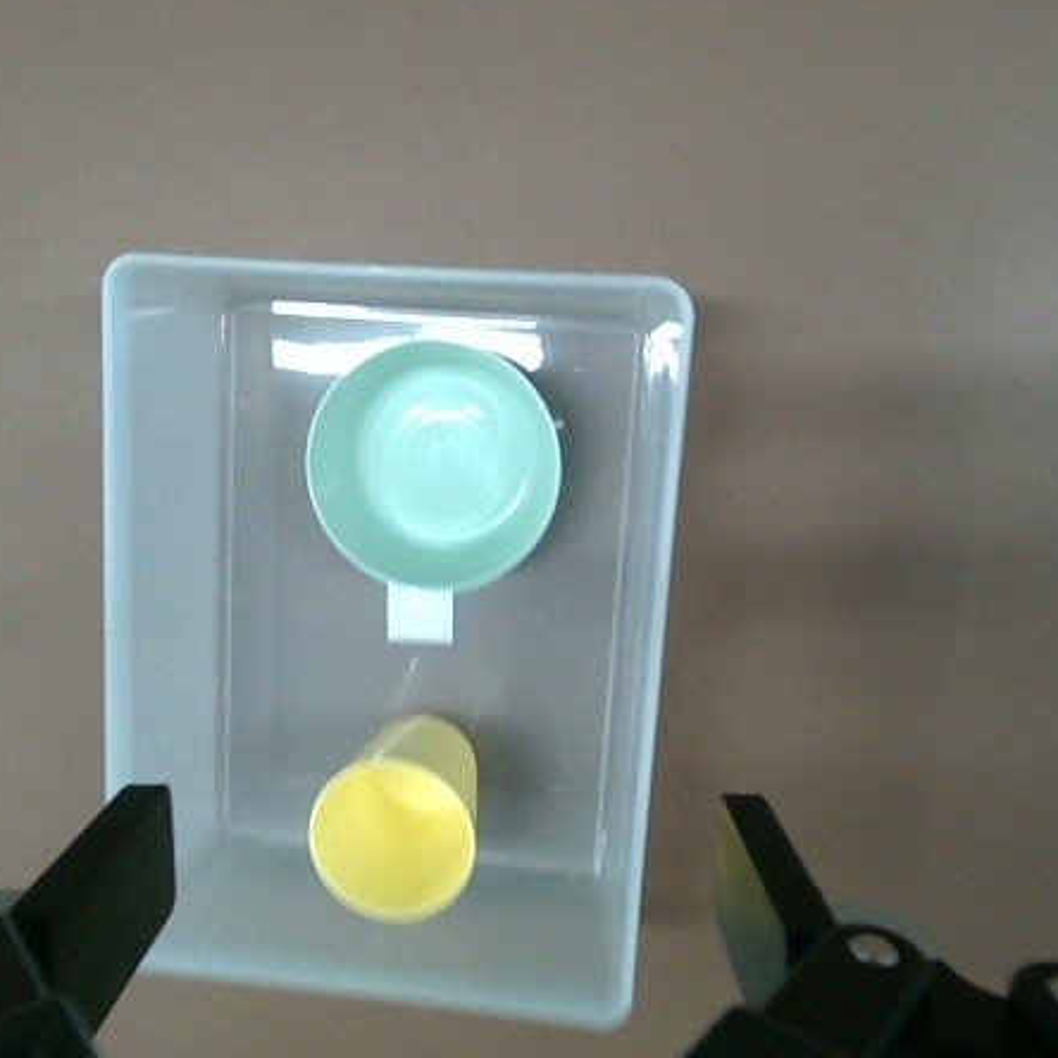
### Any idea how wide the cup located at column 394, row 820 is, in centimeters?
7.7 centimetres

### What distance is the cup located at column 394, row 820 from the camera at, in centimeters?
46.4 centimetres

